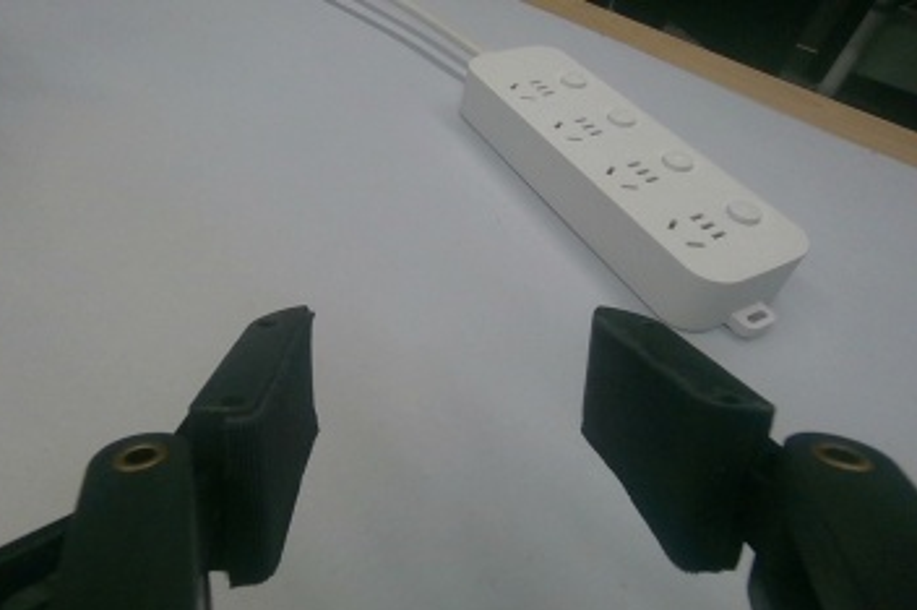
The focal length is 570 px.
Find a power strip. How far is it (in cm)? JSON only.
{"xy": [694, 241], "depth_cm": 23.7}
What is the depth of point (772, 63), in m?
1.67
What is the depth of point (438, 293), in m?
0.25
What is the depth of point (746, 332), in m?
0.24
